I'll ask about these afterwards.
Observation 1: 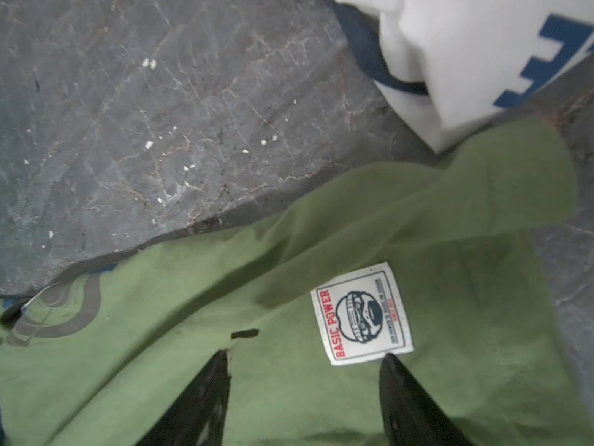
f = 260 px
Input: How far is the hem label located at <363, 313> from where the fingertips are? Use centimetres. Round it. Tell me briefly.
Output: Approximately 4 cm.
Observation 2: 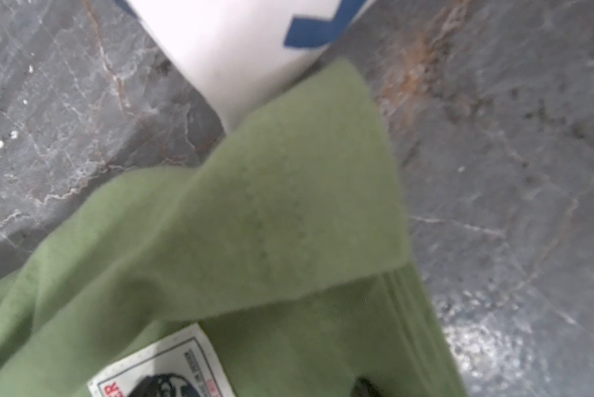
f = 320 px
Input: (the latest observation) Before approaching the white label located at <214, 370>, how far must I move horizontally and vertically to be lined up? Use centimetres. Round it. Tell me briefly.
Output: 1 cm to the left and 1 cm up, then it's aligned.
